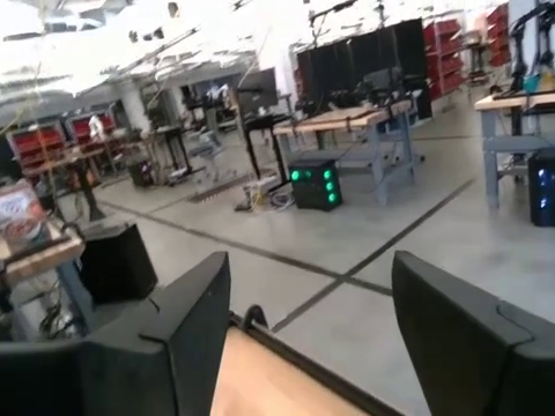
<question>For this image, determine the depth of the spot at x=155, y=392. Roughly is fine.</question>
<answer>0.05 m</answer>
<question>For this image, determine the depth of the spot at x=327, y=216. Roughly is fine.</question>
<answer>3.55 m</answer>
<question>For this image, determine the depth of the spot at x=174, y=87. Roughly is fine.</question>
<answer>5.32 m</answer>
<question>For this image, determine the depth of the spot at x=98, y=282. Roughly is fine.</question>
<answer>2.85 m</answer>
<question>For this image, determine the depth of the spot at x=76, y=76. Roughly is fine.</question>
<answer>4.82 m</answer>
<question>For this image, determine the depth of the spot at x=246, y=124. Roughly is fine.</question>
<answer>4.11 m</answer>
